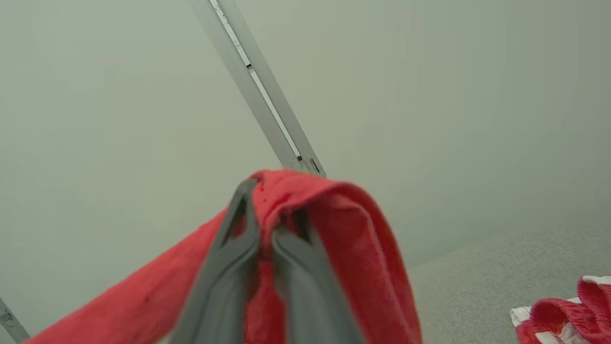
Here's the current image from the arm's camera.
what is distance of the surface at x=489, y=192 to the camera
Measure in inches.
Approximately 32.7 inches
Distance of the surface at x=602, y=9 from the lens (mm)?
Approximately 716 millimeters
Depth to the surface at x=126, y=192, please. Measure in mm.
Approximately 884 millimeters
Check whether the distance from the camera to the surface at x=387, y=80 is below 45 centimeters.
Nope
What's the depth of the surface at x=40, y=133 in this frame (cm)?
Approximately 85.6 centimeters
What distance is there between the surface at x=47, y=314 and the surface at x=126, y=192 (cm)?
Approximately 49.9 centimeters
